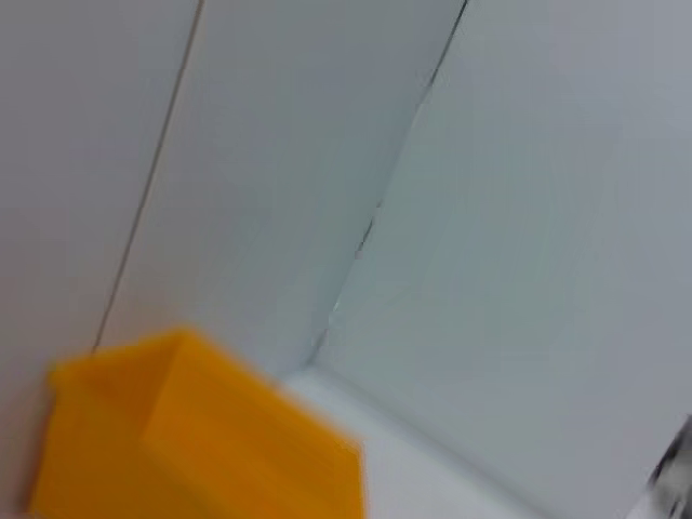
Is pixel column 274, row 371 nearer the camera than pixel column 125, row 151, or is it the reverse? The nearer one is pixel column 125, row 151.
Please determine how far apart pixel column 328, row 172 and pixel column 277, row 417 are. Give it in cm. Around 24.4cm.
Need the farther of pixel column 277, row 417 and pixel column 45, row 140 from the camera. Looks like pixel column 277, row 417.
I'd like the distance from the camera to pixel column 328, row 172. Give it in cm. That's 64.1cm.
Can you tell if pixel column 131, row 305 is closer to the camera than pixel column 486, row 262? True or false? True.
